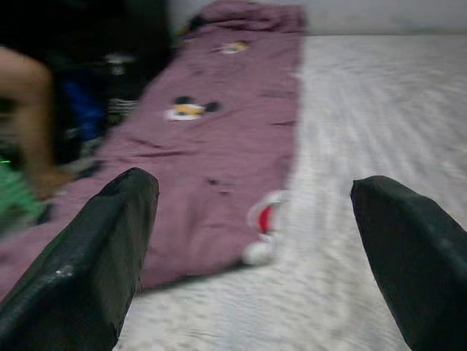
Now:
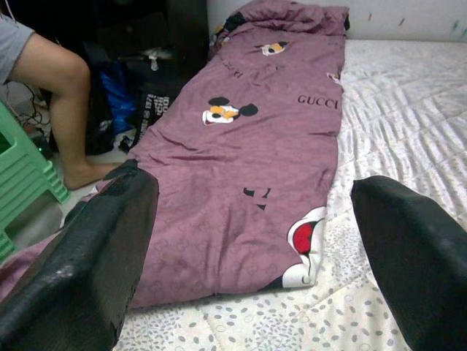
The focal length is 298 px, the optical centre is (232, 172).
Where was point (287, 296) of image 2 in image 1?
[250, 272]
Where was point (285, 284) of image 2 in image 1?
[249, 261]
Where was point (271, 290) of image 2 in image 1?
[235, 267]
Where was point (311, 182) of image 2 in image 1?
[271, 168]
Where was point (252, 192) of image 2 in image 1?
[216, 181]
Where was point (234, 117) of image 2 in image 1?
[198, 114]
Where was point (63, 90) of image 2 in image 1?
[24, 98]
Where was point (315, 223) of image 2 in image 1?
[276, 204]
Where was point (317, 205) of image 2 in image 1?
[277, 189]
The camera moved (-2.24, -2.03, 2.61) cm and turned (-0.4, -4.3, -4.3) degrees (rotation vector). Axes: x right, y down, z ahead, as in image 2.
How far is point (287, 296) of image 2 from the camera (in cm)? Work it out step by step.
Same point in image 1: (250, 272)
Lens distortion: small
With the camera's turn undone = (250, 272) rotated by (0.4, 4.3, 4.3) degrees = (265, 272)
Disparity in y = 272 - 296 = -24 px
Pixels from centre = 272 - 172 = 100 px
Depth = (focal length × move down - pixels from centre × move ahead) / disparity = (298 × (-2.03) - 100 × 2.61) / (-24) = (-604.94 - 261) / (-24) = -865.94 / (-24) = 36.1 cm
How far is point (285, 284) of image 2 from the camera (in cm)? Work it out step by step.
Same point in image 1: (249, 261)
Lens distortion: small
With the camera's turn undone = (249, 261) rotated by (0.4, 4.3, 4.3) degrees = (265, 261)
Disparity in y = 261 - 284 = -23 px
Pixels from centre = 261 - 172 = 89 px
Depth = (focal length × move down - pixels from centre × move ahead) / disparity = (298 × (-2.03) - 89 × 2.61) / (-23) = (-604.94 - 232.29) / (-23) = -837.23 / (-23) = 36.4 cm
